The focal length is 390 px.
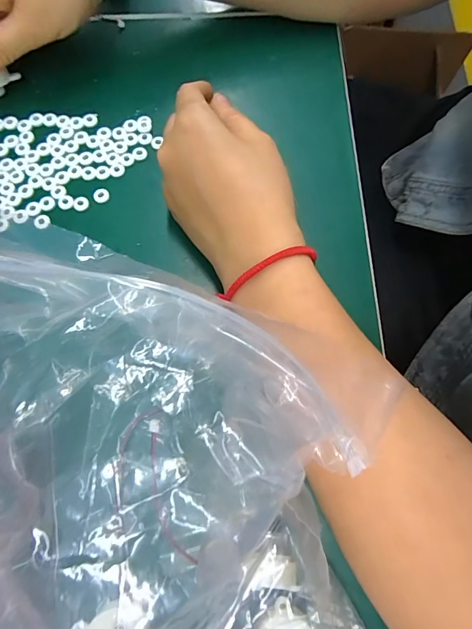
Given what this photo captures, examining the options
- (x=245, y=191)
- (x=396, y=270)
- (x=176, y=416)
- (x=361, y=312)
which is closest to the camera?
(x=245, y=191)

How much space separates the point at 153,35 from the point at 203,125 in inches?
6.91

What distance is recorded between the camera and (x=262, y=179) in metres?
0.218

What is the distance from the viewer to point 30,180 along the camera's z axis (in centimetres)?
27.9

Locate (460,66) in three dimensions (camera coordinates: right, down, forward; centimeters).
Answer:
(50.1, -55.2, 85.9)

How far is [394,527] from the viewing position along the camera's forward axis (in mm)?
174

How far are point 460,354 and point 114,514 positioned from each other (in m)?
0.252

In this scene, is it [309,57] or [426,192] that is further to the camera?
[426,192]

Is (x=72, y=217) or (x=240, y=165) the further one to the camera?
(x=72, y=217)

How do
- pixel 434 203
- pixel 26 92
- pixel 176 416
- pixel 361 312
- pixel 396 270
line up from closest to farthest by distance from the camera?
pixel 176 416 → pixel 361 312 → pixel 26 92 → pixel 434 203 → pixel 396 270

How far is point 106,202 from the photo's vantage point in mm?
278

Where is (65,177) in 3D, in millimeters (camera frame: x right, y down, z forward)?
(-124, -100, 281)

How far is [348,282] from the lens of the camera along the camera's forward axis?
0.914 feet

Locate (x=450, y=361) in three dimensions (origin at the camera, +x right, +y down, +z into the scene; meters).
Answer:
(0.162, 0.036, 0.292)

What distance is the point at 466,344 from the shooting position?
0.266 m

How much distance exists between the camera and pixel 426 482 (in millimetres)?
173

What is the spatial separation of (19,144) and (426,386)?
0.377 meters

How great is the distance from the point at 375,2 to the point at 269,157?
19.4 cm

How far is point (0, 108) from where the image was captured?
294 mm

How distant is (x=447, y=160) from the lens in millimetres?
350

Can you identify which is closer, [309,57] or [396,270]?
[309,57]

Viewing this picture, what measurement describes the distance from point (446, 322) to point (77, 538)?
0.938 ft
